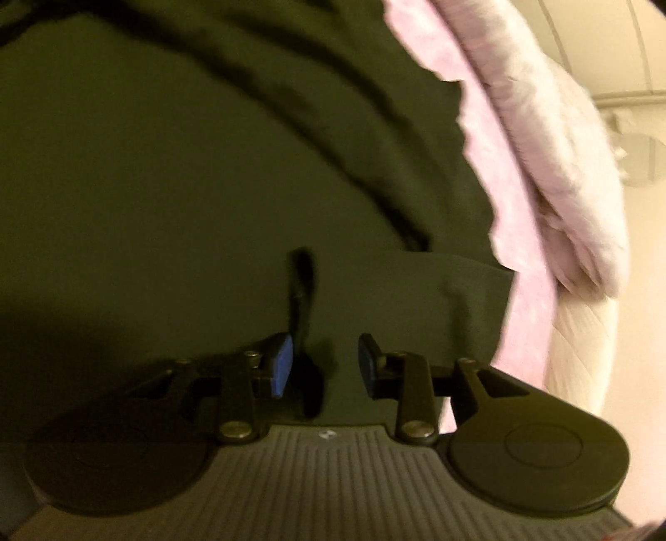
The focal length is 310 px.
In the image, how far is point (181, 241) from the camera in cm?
11.5

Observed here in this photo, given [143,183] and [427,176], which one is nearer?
[143,183]

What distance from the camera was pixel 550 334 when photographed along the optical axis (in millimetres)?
736

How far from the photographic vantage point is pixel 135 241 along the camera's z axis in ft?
0.336

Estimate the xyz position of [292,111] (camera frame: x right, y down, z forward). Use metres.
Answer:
(-0.020, -0.088, 0.150)

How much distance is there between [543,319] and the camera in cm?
65.9

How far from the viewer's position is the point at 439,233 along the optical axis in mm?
248

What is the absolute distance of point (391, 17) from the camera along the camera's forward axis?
240mm

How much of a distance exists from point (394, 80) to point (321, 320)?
0.600 feet

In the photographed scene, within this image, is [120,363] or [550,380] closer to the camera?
[120,363]

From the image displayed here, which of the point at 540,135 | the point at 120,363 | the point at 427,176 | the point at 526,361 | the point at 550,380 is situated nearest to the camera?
the point at 120,363

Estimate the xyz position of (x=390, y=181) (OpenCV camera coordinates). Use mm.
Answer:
(40, -62, 197)

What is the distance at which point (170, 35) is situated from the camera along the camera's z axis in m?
0.099

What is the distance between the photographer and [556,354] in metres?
0.818

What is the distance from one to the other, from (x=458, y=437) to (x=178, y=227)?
0.118 metres

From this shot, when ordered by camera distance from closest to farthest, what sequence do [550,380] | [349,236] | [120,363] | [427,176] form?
[120,363] → [349,236] → [427,176] → [550,380]

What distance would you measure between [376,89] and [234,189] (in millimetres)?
123

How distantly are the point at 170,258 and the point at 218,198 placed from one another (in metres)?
0.034

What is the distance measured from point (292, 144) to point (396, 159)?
78 mm

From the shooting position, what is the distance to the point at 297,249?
156 millimetres

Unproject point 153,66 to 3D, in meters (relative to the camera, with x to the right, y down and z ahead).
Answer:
(-0.080, -0.094, 0.100)

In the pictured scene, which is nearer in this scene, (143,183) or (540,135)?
(143,183)

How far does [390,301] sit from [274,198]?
10.3 cm
